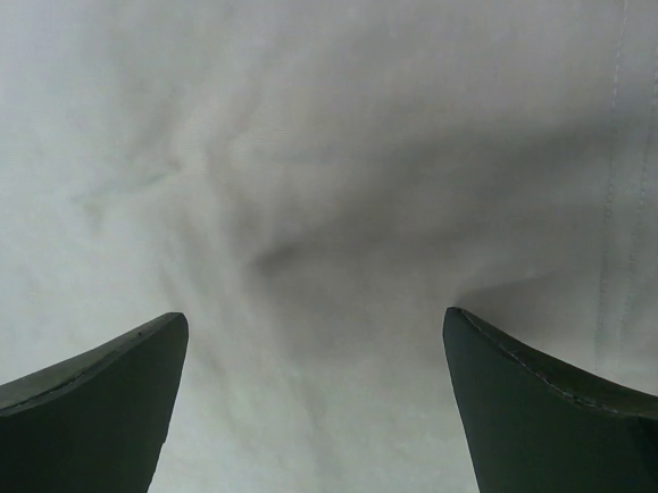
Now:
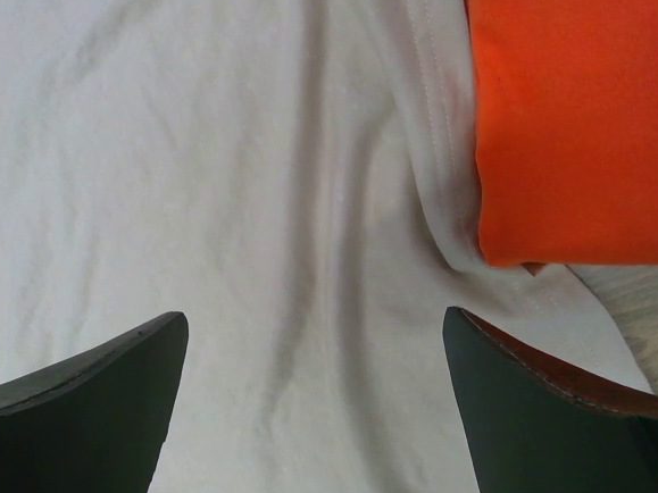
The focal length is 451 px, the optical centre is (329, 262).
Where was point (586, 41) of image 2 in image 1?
out of view
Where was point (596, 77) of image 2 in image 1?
out of view
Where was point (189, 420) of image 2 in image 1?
[189, 467]
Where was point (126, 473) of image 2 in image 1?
on the gripper
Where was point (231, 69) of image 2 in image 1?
[305, 63]
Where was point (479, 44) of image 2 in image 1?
out of view
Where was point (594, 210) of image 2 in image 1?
out of view
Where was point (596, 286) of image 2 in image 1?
out of view
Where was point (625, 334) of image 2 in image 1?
out of view
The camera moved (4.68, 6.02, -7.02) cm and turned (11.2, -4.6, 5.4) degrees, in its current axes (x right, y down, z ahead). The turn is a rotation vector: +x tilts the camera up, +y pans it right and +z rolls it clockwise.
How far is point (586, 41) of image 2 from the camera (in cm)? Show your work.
Same point in image 1: out of view, so can't triangulate
Estimated depth ≈ 14.6 cm
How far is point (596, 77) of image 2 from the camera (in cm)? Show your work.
Same point in image 1: out of view, so can't triangulate
Estimated depth ≈ 14.9 cm
